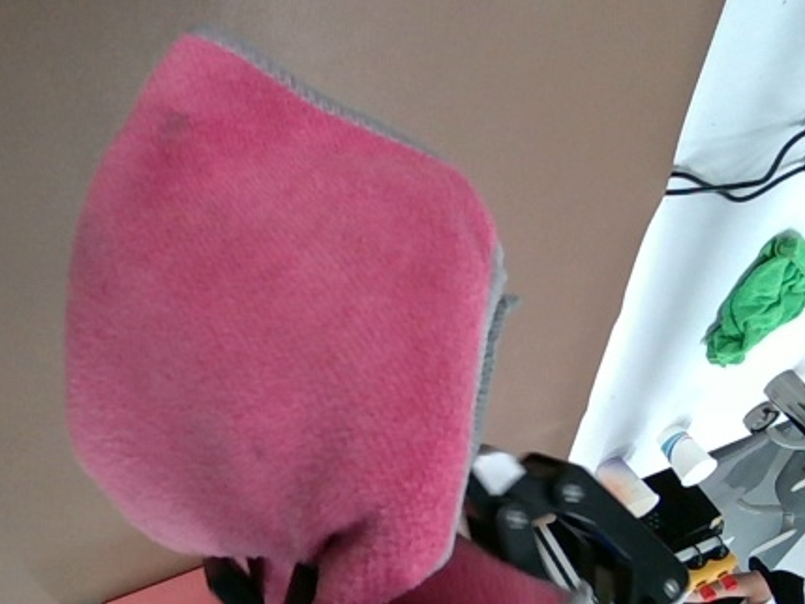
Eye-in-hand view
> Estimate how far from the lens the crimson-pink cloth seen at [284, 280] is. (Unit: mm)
about 147 mm
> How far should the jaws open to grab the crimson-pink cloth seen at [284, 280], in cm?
about 9.7 cm
